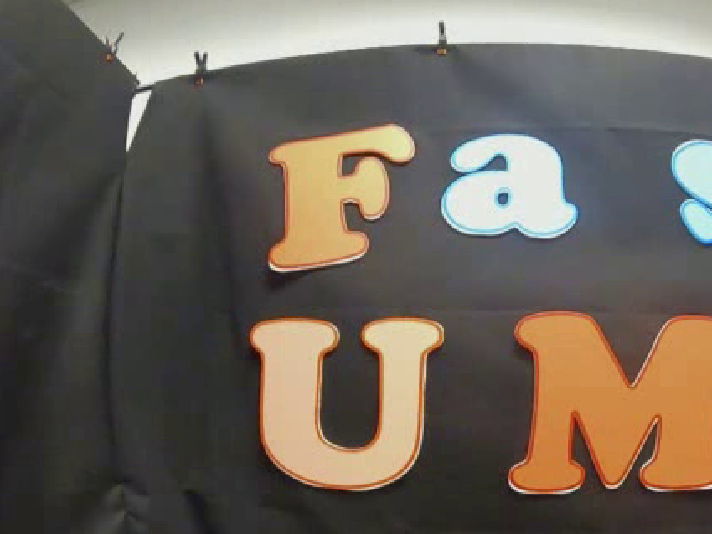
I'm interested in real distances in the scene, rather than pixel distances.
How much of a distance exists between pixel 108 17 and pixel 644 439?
3.224 metres

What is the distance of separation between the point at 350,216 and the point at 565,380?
1.624ft

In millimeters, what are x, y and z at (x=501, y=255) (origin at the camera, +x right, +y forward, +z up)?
(240, 867, 27)

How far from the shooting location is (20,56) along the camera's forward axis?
0.725 meters

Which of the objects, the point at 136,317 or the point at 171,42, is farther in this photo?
the point at 171,42

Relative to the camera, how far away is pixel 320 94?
1.137m

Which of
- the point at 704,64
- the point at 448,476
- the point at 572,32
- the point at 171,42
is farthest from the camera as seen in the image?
the point at 171,42

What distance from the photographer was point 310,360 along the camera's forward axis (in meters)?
0.875

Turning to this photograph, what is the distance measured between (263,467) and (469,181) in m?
0.675

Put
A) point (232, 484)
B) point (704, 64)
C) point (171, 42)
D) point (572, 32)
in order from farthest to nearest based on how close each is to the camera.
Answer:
point (171, 42) → point (572, 32) → point (704, 64) → point (232, 484)

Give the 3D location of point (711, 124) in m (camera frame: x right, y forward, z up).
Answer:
(0.695, 0.871, 0.359)

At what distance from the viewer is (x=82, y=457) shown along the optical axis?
0.766 metres

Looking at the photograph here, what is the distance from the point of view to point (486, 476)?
0.727m

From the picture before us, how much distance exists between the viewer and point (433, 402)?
795mm

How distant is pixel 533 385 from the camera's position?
76.0cm

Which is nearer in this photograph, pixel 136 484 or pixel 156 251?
pixel 136 484

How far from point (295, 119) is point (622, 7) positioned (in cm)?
167.5

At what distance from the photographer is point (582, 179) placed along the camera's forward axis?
89.1cm

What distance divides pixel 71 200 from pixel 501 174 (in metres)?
0.776

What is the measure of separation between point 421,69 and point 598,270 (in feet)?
2.064

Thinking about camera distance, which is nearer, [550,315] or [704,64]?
[550,315]

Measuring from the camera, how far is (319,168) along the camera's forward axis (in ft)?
3.428

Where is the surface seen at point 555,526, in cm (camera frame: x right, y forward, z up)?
(30.2, 67.1, -42.9)
